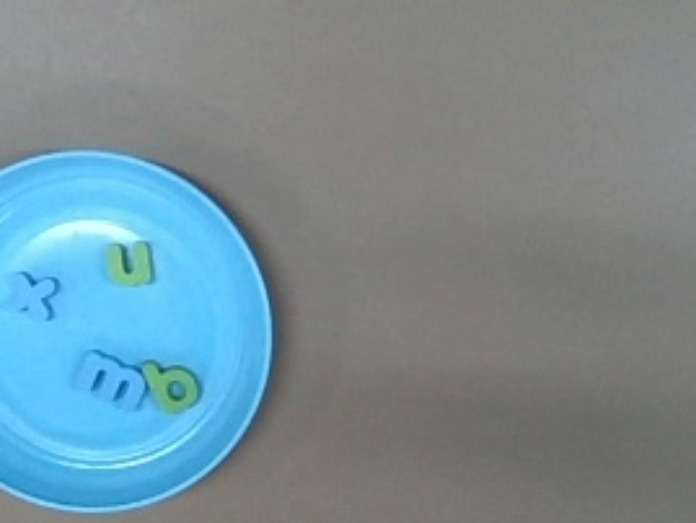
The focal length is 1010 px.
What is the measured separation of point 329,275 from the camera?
562 millimetres

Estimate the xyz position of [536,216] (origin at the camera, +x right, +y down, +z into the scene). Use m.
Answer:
(0.102, -0.025, 0.565)

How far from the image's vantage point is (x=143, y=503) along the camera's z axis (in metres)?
0.541

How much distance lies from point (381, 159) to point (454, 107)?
0.048 metres

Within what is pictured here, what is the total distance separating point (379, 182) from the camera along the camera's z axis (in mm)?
557

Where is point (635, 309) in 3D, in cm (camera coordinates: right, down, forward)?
(15.8, 2.7, 57.6)

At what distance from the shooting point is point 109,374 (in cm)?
55.4

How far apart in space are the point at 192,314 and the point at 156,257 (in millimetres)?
38

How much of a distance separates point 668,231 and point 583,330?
0.232 ft

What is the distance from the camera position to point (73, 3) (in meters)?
0.531

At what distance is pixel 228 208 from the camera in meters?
0.553

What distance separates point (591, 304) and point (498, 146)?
10.2 centimetres

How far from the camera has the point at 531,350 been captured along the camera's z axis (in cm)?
57.5

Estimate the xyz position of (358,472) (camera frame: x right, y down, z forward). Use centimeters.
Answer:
(0.5, 12.0, 57.8)

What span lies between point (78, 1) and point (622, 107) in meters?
0.300

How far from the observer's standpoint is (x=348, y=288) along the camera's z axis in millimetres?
563

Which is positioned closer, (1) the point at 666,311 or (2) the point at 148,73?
(2) the point at 148,73

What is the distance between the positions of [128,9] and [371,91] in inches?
5.49

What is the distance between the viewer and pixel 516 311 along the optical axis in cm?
57.2
